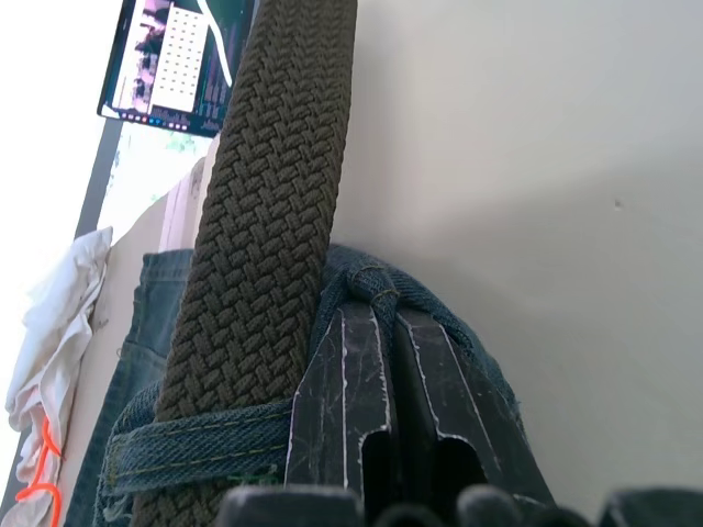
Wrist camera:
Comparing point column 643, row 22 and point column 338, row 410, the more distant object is point column 643, row 22.
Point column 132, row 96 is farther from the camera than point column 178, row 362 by 60.9 centimeters.
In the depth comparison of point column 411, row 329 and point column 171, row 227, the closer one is point column 411, row 329.
